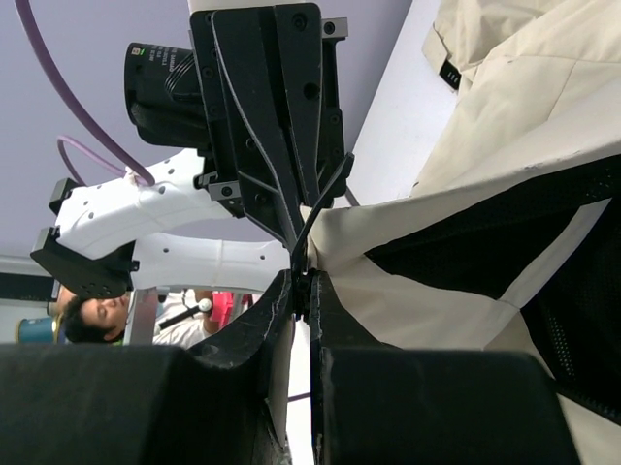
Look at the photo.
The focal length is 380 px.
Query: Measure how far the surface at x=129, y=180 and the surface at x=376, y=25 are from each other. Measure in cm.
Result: around 51.5 centimetres
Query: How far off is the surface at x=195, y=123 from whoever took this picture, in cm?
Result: around 25.7 centimetres
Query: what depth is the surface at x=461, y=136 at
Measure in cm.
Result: around 39.0 centimetres
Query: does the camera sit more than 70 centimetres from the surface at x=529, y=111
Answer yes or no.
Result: no
